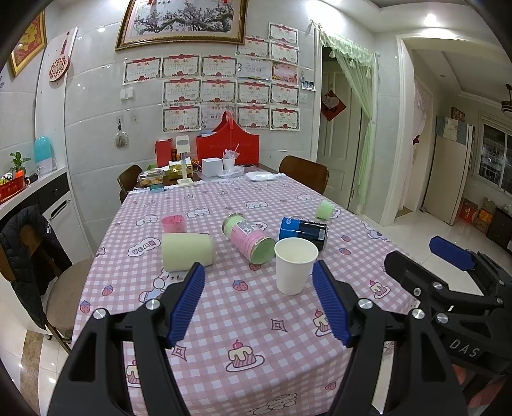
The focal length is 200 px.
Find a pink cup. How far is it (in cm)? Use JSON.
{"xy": [173, 223], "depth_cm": 42.7}
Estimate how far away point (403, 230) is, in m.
2.027
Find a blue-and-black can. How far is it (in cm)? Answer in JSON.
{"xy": [304, 231], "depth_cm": 44.0}
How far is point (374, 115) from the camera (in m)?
1.807
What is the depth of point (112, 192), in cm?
118.7
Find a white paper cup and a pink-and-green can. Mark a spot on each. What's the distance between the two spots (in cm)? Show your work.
White paper cup: pixel (294, 266), depth ≈ 29.6 cm
Pink-and-green can: pixel (248, 238), depth ≈ 39.8 cm
Gap across the image ≈ 8.3 cm
Depth gap = 39.8 - 29.6 = 10.2 cm
Total distance = sqrt(gap across the image^2 + depth gap^2) = sqrt(8.3^2 + 10.2^2) = 13.2 cm
